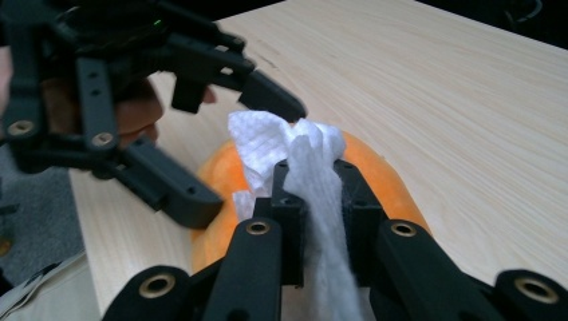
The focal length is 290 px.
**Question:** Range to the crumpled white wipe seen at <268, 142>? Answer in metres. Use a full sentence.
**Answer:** The depth of the crumpled white wipe seen at <268, 142> is 0.112 metres.

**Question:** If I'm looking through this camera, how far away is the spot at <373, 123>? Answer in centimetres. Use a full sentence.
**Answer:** Relative to the camera, the spot at <373, 123> sits at a depth of 30.7 centimetres.

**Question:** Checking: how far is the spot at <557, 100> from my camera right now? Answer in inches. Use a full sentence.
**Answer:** The spot at <557, 100> has a depth from the camera of 12.6 inches.

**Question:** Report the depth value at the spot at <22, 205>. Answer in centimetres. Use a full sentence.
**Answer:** In camera coordinates, the spot at <22, 205> has a depth of 110.3 centimetres.

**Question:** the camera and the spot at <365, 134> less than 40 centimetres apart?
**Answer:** Yes

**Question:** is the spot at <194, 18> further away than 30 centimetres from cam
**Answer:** No

